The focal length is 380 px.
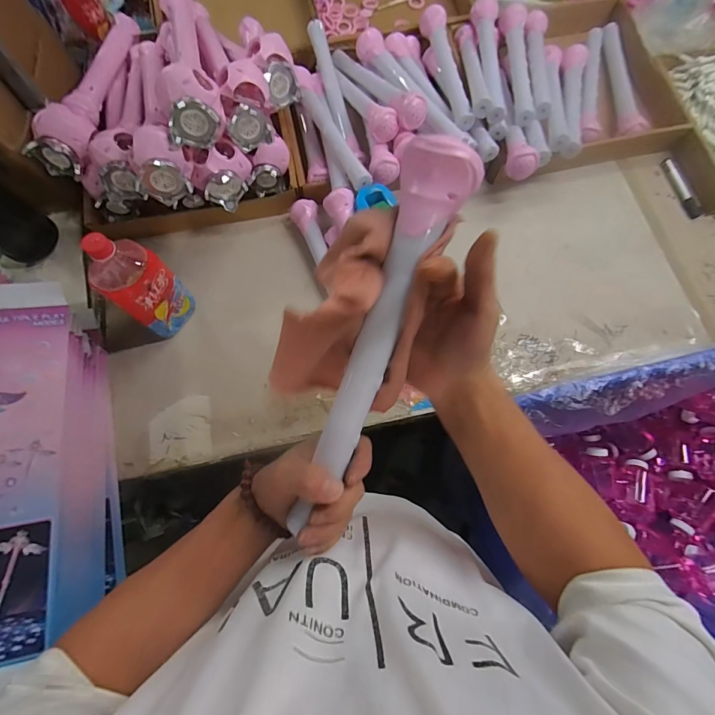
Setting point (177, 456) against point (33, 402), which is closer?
point (33, 402)

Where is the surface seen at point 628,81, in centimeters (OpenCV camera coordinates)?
(57.7, -58.8, 79.8)

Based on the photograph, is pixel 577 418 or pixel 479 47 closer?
pixel 577 418

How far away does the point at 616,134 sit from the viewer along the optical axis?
77.0 cm

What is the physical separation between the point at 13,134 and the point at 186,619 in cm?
75.5

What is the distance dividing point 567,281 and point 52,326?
2.773 ft

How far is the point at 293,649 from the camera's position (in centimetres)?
22.3

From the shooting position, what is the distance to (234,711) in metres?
0.187

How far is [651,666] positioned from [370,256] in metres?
0.279

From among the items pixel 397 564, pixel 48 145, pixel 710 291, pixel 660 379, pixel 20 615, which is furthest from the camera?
pixel 710 291

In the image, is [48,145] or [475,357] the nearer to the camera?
[475,357]

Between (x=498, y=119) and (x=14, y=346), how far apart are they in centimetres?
85.9

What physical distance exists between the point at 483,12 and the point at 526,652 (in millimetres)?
1066

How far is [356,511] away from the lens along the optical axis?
374mm

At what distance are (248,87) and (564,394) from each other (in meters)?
0.692

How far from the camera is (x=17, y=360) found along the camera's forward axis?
1.610 feet

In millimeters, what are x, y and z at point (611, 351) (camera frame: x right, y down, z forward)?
(441, -11, 651)

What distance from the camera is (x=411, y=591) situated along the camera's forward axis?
0.278m

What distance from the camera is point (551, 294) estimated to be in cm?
70.4

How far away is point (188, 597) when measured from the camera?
291mm

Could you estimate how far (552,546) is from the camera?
0.284 meters

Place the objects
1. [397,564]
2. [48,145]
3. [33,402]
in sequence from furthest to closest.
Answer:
1. [48,145]
2. [33,402]
3. [397,564]

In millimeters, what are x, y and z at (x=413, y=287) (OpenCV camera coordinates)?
(38, -48, 255)
